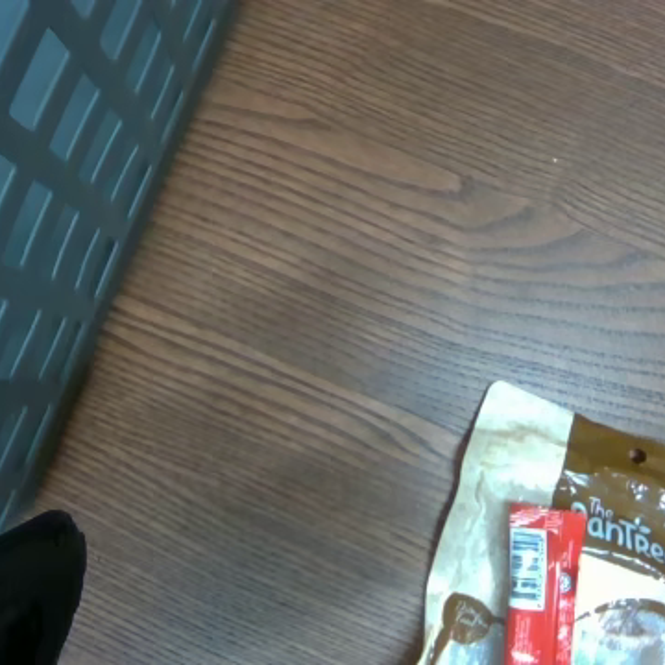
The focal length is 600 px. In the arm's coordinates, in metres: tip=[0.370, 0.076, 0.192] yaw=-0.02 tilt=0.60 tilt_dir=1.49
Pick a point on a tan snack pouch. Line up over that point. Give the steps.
Tan snack pouch: pixel (658, 499)
Spot straight below the gripper: (372, 462)
Offset right in the picture ≈ 0.133 m
Offset up in the picture ≈ -0.015 m
Picture right, in the arm's axes = (cos(yaw), sin(yaw)) = (cos(-0.02), sin(-0.02)) = (1.000, -0.020)
Picture up, in the arm's axes = (-sin(yaw), cos(yaw)) = (0.020, 1.000)
Move = offset right × picture right + offset up × picture up = 0.133 × (1.000, -0.020) + (-0.015) × (0.020, 1.000) = (0.133, -0.018) m
Goal = tip + move = (0.370, 0.076) + (0.133, -0.018) = (0.503, 0.058) m
Length of the move = √(0.133² + (-0.018)²) = 0.134 m
Lined up already (within 0.02 m)? 0.134 ≥ 0.02, so no
